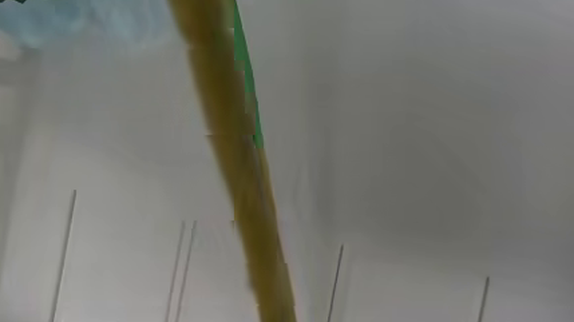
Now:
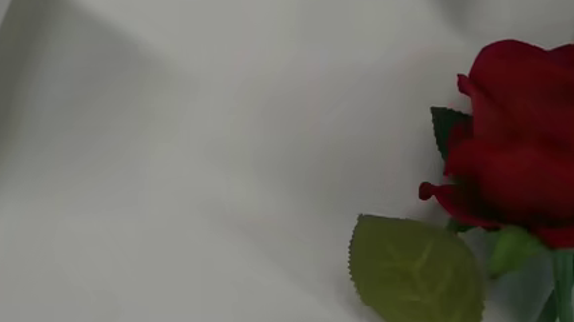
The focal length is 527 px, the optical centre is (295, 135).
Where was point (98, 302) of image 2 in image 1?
out of view
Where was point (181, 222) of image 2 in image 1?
out of view
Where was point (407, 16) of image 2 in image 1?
out of view
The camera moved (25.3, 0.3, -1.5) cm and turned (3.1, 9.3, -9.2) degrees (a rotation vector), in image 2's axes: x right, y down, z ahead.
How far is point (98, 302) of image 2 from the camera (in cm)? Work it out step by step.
Same point in image 1: out of view, so can't triangulate
Estimated depth: about 21.0 cm
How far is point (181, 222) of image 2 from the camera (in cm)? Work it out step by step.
Same point in image 1: out of view, so can't triangulate
Estimated depth: about 21.4 cm
